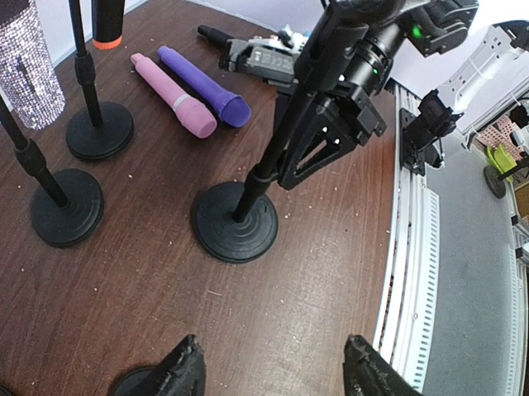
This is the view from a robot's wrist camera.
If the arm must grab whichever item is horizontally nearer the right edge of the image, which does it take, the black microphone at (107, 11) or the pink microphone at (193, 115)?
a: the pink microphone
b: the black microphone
a: the pink microphone
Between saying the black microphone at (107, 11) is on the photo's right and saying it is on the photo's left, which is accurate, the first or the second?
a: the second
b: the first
a: the second
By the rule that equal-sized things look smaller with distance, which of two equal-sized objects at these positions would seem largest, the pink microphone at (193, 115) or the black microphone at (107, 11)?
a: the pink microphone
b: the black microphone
b: the black microphone
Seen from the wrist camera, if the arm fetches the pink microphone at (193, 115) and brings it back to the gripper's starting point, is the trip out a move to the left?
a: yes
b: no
a: yes
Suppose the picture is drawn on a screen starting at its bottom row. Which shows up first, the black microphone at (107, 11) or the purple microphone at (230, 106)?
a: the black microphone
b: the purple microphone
b: the purple microphone
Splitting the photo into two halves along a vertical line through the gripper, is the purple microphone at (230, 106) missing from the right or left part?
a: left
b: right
b: right
